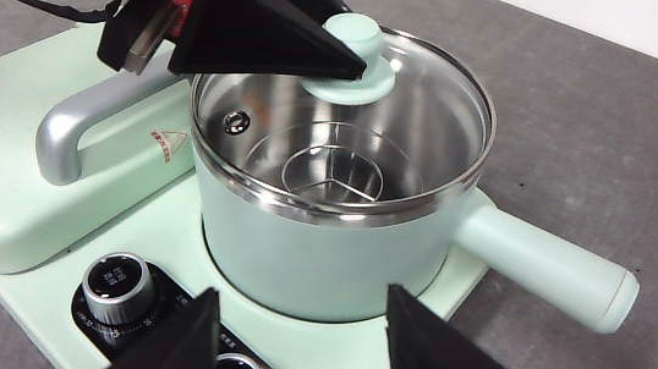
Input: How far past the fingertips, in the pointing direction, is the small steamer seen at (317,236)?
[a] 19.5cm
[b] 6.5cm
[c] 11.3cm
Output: c
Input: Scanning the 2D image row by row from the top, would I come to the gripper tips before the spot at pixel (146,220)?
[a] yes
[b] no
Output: b
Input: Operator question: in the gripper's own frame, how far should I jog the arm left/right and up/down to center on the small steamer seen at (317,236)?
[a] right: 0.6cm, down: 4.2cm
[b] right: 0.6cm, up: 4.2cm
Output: a
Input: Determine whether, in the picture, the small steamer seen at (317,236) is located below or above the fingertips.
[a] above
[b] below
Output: a
